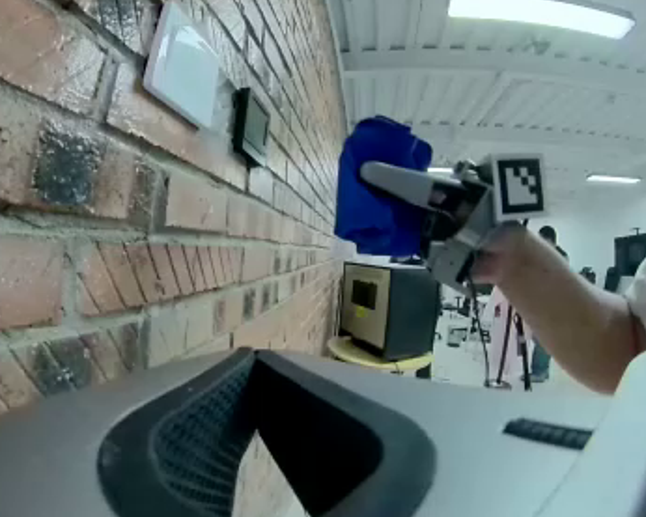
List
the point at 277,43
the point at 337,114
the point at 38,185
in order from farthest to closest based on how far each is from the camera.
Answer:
the point at 337,114 → the point at 277,43 → the point at 38,185

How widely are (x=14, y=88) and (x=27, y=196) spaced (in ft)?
0.181

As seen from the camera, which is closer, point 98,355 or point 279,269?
point 98,355

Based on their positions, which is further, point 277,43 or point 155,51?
point 277,43

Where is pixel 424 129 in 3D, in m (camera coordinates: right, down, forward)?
(1.300, -1.508, 3.266)

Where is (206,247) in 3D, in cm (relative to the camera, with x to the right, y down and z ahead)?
(-11.9, -1.0, 27.5)

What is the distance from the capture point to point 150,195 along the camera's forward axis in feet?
0.588

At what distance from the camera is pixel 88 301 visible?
0.135m

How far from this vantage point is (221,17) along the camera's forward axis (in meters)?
0.234

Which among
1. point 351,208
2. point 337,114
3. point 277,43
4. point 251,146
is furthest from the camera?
point 337,114

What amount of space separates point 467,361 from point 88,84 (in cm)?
390.5

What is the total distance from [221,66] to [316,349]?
1.289 m

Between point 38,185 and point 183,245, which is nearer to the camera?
point 38,185

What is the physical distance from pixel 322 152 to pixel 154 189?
923 mm

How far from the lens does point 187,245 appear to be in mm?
240

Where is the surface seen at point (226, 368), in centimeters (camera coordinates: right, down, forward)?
(-3.2, 4.0, 9.3)

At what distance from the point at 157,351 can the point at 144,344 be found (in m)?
0.021

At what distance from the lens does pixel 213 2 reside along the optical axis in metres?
0.213

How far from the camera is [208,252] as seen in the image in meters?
0.279

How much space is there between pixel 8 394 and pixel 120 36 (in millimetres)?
230

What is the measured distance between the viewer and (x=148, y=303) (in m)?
0.193

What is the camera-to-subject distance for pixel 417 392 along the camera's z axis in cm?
8.7

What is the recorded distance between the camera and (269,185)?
45.6 cm
